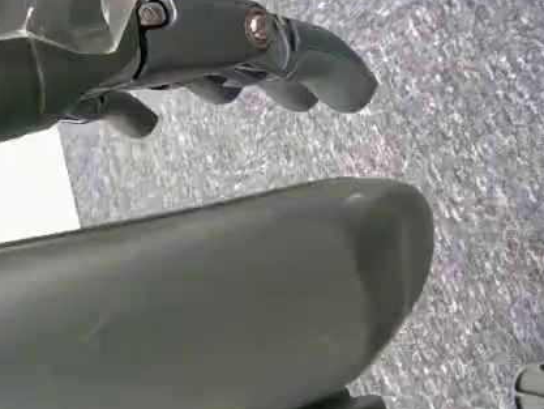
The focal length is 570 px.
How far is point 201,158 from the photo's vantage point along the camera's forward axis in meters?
0.899

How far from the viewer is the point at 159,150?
38.50 inches

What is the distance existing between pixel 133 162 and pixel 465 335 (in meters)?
0.659

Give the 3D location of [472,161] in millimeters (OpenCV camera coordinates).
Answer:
(203, -43, 606)

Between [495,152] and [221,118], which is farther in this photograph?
[221,118]

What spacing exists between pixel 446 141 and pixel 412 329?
8.32 inches

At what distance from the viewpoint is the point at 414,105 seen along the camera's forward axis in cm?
65.2

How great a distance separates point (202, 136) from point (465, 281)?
46.5cm

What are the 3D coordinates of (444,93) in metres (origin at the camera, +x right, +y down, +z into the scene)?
(0.180, -0.116, 0.627)

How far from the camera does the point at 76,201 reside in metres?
1.183

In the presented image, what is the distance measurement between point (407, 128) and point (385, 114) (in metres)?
0.034

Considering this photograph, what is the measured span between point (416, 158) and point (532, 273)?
0.169m

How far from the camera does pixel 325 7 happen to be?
0.732m

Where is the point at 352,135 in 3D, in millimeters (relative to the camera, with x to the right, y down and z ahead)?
(96, -83, 708)

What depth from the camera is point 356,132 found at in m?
0.704

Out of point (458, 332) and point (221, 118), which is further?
point (221, 118)

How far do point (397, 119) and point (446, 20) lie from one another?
11.2cm

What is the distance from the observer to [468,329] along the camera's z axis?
1.995ft

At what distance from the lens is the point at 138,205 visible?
1.023 metres

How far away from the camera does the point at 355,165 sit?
0.703m

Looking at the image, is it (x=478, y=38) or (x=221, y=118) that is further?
(x=221, y=118)
